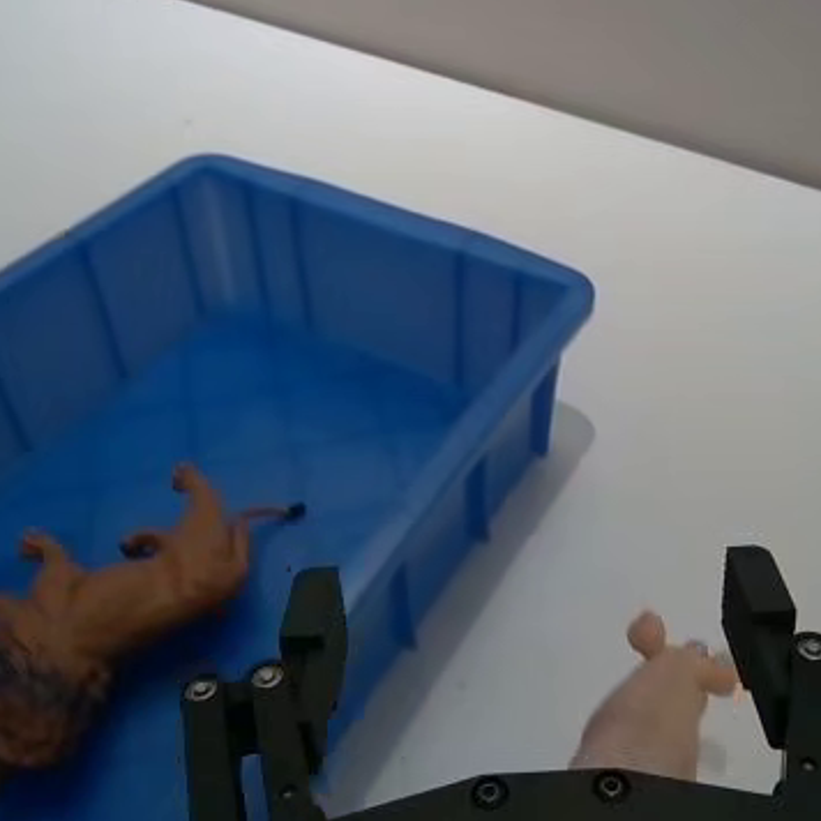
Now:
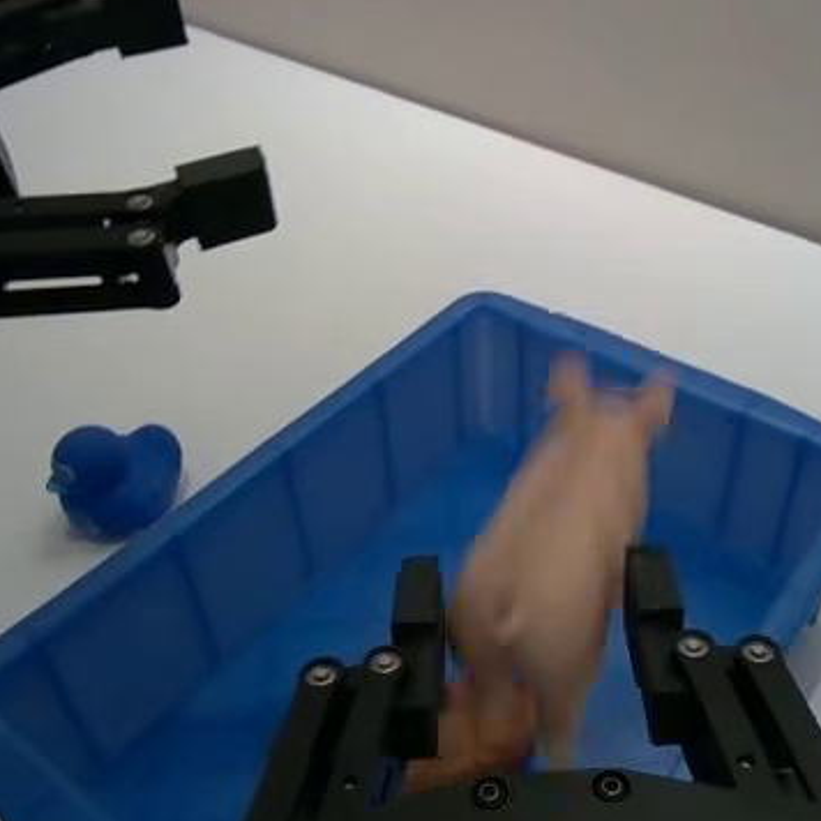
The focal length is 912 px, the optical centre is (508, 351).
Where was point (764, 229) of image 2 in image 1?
[532, 106]
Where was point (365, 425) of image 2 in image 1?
[72, 290]
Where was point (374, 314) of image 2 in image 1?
hidden
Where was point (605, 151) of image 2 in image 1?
[375, 36]
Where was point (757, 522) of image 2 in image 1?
[490, 363]
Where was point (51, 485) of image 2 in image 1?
out of view
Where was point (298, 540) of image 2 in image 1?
[3, 413]
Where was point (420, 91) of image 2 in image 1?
out of view
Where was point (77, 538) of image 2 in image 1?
out of view
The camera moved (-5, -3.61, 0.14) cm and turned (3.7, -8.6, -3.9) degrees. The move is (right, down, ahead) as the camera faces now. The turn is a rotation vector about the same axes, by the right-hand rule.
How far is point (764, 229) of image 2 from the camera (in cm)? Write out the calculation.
Match in image 1: (532, 106)
Lens distortion: small
With the camera's turn undone = (532, 106) rotated by (-3.7, 8.6, 3.9) degrees = (684, 172)
Shift in x = 684 - 764 = -80 px
Pixels from centre = 684 - 508 = 176 px
Depth = (focal length × move right - pixels from centre × move ahead) / shift = (912 × (-5) - 176 × 0.14) / (-80) = (-4560 - 24.64) / (-80) = -4584.64 / (-80) = 57.3 cm
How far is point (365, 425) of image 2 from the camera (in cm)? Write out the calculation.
Match in image 1: (72, 290)
Lens distortion: small
With the camera's turn undone = (72, 290) rotated by (-3.7, 8.6, 3.9) degrees = (234, 328)
Shift in x = 234 - 365 = -131 px
Pixels from centre = 234 - 508 = -274 px
Depth = (focal length × move right - pixels from centre × move ahead) / shift = (912 × (-5) - (-274) × 0.14) / (-131) = (-4560 - (-38.36)) / (-131) = -4521.64 / (-131) = 34.5 cm
